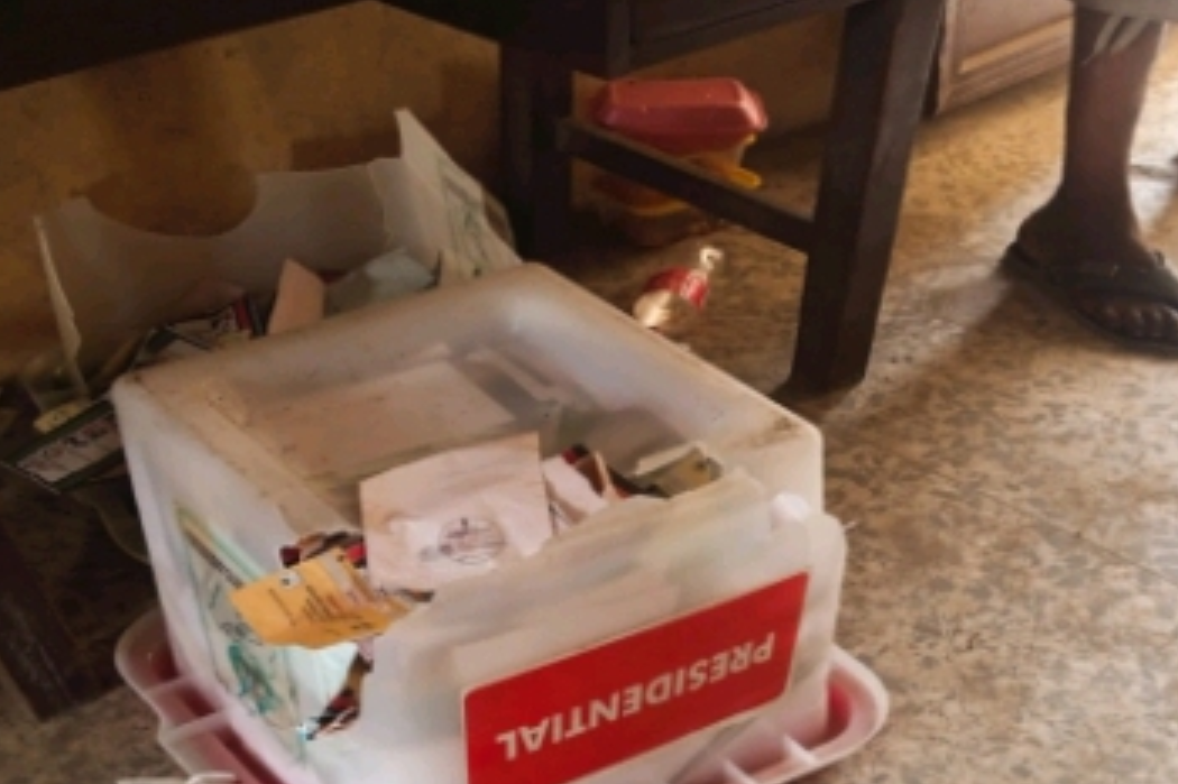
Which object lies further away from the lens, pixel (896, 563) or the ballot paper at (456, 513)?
Pixel (896, 563)
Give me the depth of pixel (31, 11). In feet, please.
Approximately 3.2 ft
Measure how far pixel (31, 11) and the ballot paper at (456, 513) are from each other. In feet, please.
Approximately 1.3 ft
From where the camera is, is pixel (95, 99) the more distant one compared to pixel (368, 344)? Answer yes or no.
Yes
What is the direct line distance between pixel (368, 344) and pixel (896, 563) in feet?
Approximately 1.6 ft
